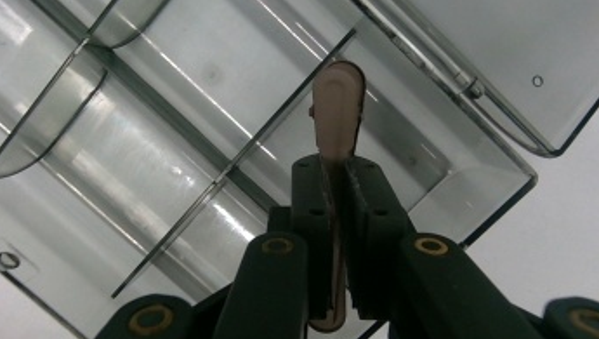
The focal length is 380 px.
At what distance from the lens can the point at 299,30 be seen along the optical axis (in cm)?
13.4

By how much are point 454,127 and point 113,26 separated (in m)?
0.122

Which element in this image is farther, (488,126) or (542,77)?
(542,77)

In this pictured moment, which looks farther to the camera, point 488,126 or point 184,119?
point 184,119

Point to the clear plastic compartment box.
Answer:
[150,159]

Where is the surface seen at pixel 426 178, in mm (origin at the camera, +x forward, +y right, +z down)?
(140, 47, 3)

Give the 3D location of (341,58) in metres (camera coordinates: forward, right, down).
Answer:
(0.134, 0.015, -0.039)

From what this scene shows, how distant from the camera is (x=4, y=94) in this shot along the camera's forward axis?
14.4 centimetres

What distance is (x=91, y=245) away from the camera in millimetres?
152

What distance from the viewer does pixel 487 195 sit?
0.357 feet

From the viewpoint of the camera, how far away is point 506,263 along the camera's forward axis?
144 mm

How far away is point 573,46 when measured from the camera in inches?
5.12

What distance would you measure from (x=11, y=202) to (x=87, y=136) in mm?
44

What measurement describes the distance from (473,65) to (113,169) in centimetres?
13.9

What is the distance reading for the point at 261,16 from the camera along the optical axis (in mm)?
134

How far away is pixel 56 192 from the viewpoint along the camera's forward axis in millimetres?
149

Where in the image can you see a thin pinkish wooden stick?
[337,112]

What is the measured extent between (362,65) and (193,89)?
62 millimetres

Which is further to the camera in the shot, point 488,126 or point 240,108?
point 240,108
